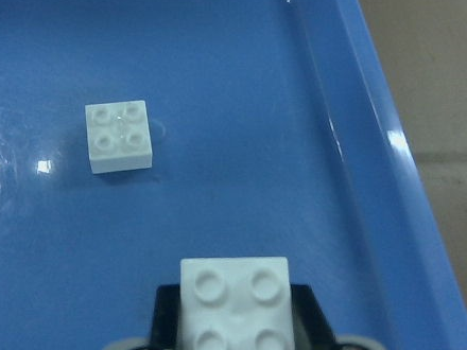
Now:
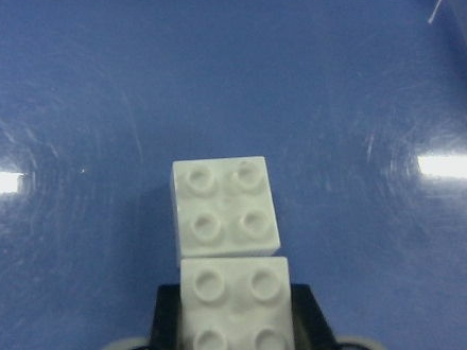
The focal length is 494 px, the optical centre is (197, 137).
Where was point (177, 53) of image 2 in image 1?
[95, 36]
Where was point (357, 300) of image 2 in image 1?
[208, 189]
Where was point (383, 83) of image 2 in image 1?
[239, 51]
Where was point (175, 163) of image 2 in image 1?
[86, 107]
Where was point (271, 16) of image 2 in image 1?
[162, 8]
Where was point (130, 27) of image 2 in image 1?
[61, 19]
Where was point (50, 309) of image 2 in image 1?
[11, 199]
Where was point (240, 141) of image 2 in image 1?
[137, 94]
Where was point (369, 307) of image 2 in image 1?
[216, 192]
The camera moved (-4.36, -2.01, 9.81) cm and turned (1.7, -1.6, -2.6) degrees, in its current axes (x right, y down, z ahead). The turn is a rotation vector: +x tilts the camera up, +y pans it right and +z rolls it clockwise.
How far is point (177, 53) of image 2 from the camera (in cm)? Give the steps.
Match in image 1: (95, 36)
Lens distortion: small
With the camera's turn undone = (95, 36) rotated by (-1.7, 1.6, 2.6) degrees = (114, 48)
Parallax in x = 114 − 177 = -63 px
Pixels from centre = 114 − 197 = -83 px
Depth = (focal length × move right − pixels from centre × move ahead) ÷ parallax = (494 × (-4.36) − (-83) × 9.81) ÷ (-63) = (-2153.84 − (-814.23)) ÷ (-63) = -1339.61 ÷ (-63) = 21.3 cm
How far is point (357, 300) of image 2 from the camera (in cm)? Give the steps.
Match in image 1: (208, 189)
Lens distortion: small
With the camera's turn undone = (208, 189) rotated by (-1.7, 1.6, 2.6) degrees = (219, 205)
Parallax in x = 219 − 357 = -138 px
Pixels from centre = 219 − 197 = 22 px
Depth = (focal length × move right − pixels from centre × move ahead) ÷ parallax = (494 × (-4.36) − 22 × 9.81) ÷ (-138) = (-2153.84 − 215.82) ÷ (-138) = -2369.66 ÷ (-138) = 17.2 cm
